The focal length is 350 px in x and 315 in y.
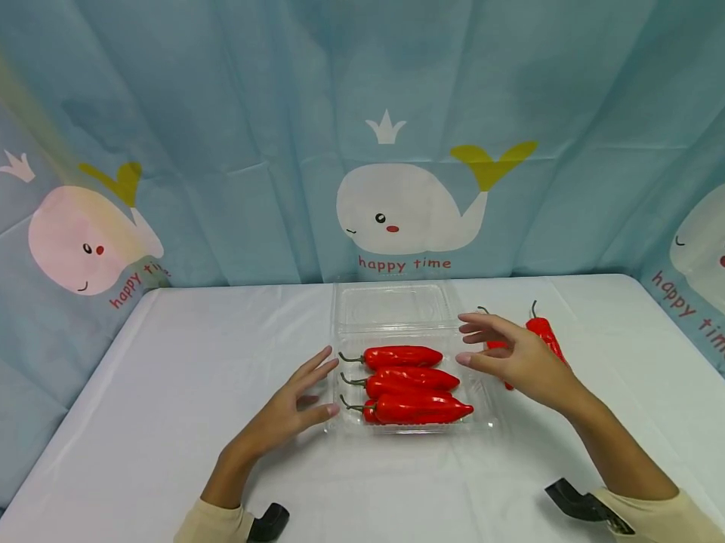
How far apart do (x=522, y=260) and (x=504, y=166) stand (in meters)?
0.26

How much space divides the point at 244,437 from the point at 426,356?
0.978 ft

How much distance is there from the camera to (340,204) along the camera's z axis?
611 mm

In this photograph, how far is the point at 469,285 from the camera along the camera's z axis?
713mm

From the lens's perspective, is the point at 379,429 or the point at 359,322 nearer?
the point at 379,429

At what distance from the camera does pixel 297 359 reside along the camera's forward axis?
2.012 ft

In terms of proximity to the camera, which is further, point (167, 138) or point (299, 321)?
point (299, 321)

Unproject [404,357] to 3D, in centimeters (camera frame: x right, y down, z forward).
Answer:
(6.5, 15.2, 56.0)

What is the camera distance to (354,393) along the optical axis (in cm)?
54.3

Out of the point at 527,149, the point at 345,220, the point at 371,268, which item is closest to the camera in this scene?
the point at 527,149

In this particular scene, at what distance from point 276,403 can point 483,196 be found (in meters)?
0.46

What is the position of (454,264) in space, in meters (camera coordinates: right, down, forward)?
(0.181, -0.016, 0.710)

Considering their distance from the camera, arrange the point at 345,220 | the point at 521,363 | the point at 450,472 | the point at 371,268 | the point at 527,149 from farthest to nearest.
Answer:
1. the point at 371,268
2. the point at 345,220
3. the point at 527,149
4. the point at 450,472
5. the point at 521,363

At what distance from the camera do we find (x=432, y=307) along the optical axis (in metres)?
0.68

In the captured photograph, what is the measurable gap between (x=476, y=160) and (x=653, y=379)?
0.45m

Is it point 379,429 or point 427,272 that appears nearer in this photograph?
point 379,429

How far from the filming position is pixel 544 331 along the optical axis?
23.37 inches

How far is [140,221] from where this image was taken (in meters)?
0.61

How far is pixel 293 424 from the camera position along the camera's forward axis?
0.42 meters

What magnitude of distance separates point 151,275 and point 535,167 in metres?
0.77

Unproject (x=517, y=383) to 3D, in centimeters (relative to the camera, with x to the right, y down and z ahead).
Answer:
(17.0, 13.7, 39.8)

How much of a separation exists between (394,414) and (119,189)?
0.57 metres

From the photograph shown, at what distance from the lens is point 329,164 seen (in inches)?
21.79
